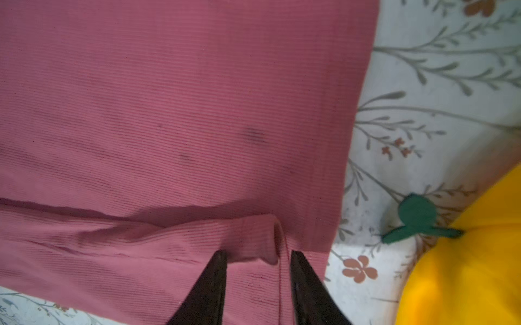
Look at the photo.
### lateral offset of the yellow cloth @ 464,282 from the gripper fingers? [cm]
8.7 centimetres to the right

